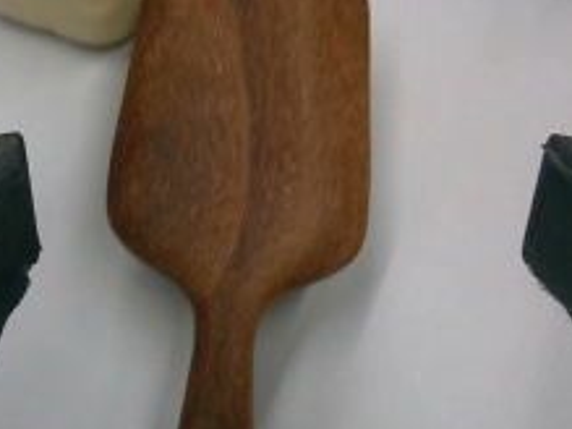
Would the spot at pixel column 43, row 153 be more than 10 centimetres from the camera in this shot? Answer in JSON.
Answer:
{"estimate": true}
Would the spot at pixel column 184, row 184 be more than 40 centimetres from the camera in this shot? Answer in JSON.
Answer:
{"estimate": false}
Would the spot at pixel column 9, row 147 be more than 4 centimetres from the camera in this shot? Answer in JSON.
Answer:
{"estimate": true}
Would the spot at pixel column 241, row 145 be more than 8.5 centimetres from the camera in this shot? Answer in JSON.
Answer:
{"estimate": true}
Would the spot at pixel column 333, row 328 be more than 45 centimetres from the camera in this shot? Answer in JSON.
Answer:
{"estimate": false}
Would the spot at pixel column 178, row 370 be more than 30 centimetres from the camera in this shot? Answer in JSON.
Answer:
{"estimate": false}
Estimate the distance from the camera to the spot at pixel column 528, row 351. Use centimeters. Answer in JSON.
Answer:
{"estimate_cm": 20.0}
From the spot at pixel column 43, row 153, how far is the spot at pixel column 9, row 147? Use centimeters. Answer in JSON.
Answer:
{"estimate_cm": 13.9}
